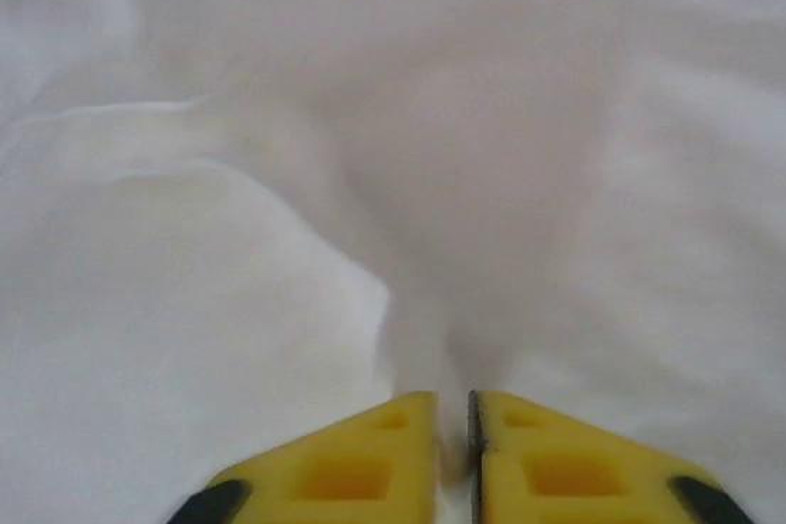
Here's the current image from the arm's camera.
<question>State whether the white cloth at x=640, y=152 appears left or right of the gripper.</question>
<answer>right</answer>
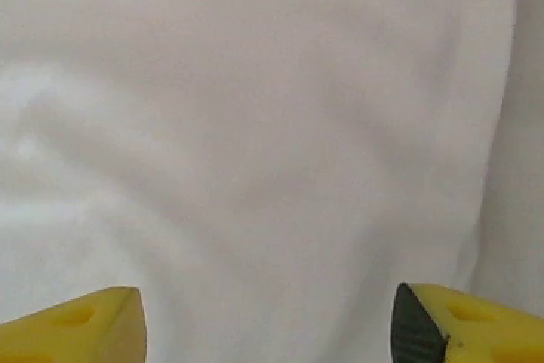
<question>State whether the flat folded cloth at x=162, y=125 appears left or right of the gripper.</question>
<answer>left</answer>
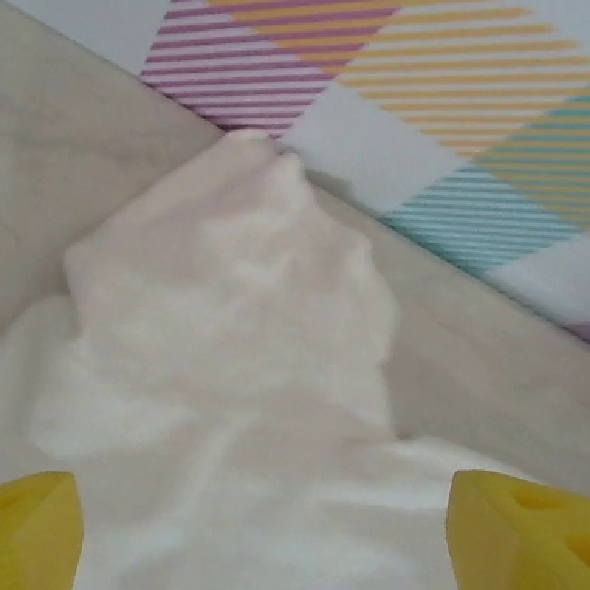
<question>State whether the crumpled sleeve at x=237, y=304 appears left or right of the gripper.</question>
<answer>left</answer>
